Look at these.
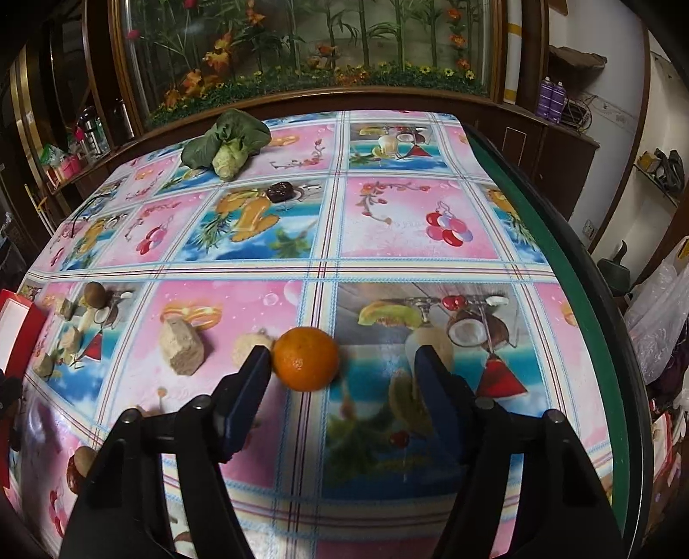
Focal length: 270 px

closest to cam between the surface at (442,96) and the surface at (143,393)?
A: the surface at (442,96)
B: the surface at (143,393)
B
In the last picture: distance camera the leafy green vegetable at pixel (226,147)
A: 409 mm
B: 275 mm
B
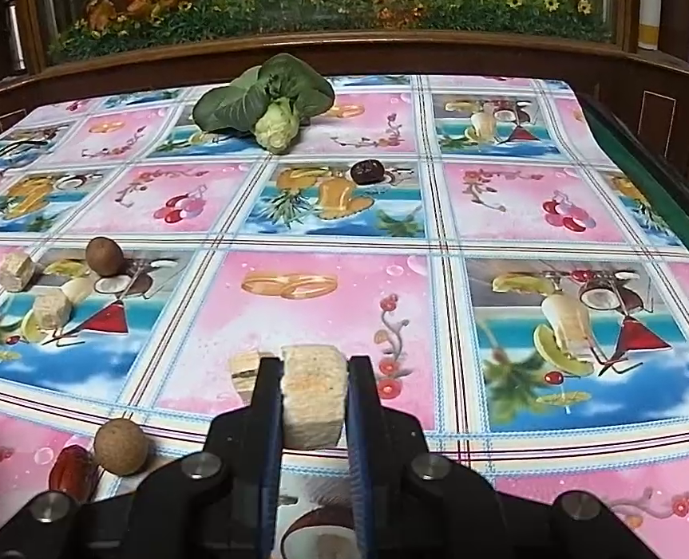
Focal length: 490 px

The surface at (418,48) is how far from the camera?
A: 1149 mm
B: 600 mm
A
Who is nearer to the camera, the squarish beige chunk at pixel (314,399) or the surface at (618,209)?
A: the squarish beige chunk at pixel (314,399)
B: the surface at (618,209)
A
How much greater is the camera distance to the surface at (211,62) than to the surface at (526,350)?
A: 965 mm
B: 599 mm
A
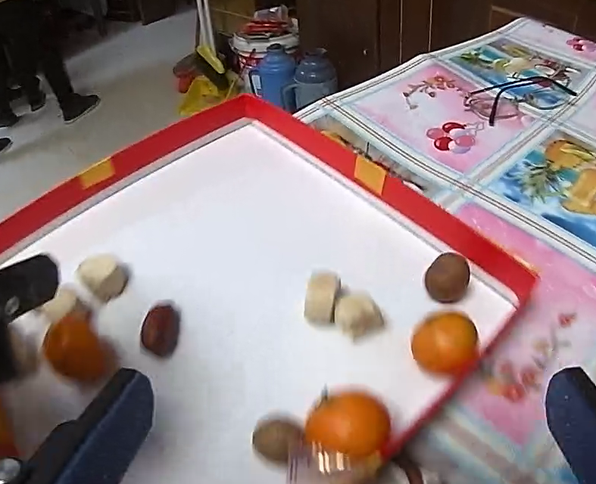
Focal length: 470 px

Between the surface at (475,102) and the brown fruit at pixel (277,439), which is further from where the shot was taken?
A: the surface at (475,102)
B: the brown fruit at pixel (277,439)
A
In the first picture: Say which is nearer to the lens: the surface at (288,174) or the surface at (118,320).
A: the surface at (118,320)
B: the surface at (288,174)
A
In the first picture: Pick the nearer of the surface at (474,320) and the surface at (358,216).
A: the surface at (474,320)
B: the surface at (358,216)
A
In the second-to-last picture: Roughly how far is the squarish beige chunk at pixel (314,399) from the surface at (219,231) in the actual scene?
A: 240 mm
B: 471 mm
A
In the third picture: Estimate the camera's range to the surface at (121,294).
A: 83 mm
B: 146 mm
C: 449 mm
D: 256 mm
D
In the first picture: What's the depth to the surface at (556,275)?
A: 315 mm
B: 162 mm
B
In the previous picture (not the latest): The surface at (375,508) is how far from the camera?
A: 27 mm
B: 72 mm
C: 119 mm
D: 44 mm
B
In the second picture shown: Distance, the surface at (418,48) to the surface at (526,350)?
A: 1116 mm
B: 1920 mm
A
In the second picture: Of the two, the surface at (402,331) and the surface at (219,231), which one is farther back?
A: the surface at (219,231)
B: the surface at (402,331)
A
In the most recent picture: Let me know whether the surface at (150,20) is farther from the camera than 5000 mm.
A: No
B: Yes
A
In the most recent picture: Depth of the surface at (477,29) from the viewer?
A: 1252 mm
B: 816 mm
A
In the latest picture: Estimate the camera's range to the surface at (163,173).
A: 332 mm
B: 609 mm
A
